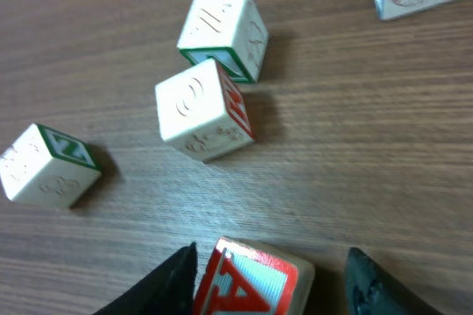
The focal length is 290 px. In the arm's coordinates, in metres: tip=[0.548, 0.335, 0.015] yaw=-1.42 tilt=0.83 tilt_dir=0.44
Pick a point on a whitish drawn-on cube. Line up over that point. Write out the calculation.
Whitish drawn-on cube: at (49, 170)
Where the gripper would land: (270, 260)
Error right in the picture: about -0.115 m
Error up in the picture: about 0.042 m
Picture right, in the arm's axes = (cos(yaw), sin(yaw)) = (cos(-1.42), sin(-1.42)) = (0.150, -0.989)
Picture up, in the arm's axes = (-sin(yaw), cos(yaw)) = (0.989, 0.150)
Move = error right * picture right + error up * picture up = -0.115 * (0.150, -0.989) + 0.042 * (0.989, 0.150) = (0.024, 0.120) m
Goal = tip + move = (0.548, 0.335) + (0.024, 0.120) = (0.572, 0.455) m
Length of the move = sqrt(0.024^2 + 0.120^2) = 0.122 m
Already lined up (within 0.02 m)? 0.122 >= 0.02, so no
